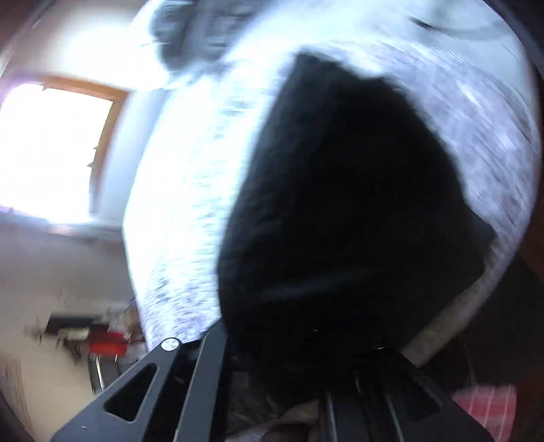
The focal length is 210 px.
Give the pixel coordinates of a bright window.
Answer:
[51, 149]

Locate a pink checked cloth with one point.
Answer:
(490, 405)

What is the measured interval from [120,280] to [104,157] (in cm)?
155.9

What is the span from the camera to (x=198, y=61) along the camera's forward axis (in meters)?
0.638

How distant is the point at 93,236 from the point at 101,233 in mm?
270

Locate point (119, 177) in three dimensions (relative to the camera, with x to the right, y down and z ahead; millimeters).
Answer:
(-1515, -533, 1615)

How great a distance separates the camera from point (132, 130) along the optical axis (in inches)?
57.50

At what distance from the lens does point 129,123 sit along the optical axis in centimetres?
140.7

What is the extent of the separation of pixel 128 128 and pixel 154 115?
284 millimetres

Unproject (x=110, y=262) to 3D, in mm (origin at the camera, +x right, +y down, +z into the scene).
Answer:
(-1957, 378, 1952)

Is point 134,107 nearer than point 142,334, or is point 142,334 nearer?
point 134,107

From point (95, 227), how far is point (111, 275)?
82.3cm

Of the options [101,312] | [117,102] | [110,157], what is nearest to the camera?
[117,102]

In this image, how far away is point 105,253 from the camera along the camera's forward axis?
1872 millimetres

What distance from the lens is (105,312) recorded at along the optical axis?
181.3cm

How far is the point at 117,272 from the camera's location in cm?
207.0

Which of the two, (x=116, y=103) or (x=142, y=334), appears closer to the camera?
(x=116, y=103)

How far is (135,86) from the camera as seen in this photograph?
124.0cm

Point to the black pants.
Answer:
[340,204]

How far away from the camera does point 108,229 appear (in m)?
1.653
